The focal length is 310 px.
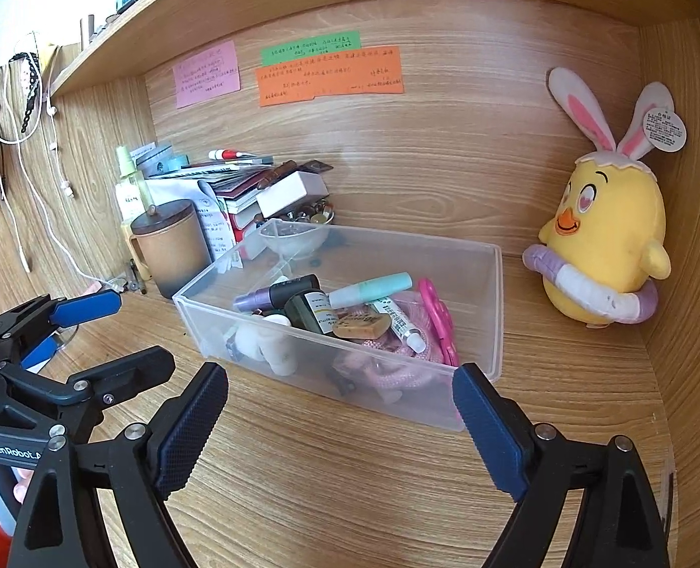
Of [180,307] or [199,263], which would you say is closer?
[180,307]

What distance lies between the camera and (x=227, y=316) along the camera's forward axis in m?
0.22

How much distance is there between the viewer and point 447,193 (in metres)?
0.38

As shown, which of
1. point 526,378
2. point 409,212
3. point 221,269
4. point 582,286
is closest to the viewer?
point 582,286

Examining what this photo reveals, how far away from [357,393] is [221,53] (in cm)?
48.8

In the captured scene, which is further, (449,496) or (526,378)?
(526,378)

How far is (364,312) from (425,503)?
0.16 metres

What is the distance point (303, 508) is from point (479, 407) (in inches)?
5.79

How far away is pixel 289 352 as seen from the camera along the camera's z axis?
0.21 meters

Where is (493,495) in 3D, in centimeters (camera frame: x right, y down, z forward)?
(9.6, 13.8, 15.3)

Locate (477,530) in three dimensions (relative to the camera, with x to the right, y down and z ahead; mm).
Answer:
(81, 152, 135)

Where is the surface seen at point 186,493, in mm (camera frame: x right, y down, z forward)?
(-117, 153, 164)

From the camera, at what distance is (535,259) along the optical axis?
0.846 ft

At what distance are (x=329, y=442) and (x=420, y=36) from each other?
42.0cm

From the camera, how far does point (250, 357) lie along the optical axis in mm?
245

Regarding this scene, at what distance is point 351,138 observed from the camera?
1.236 ft

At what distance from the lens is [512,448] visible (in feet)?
0.21

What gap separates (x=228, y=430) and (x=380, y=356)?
14.1cm

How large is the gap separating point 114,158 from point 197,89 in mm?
188

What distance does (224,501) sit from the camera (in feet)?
0.53

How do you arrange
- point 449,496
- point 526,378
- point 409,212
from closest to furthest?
point 449,496 → point 526,378 → point 409,212

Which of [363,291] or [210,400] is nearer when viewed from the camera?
[210,400]

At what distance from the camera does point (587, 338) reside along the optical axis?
0.25m
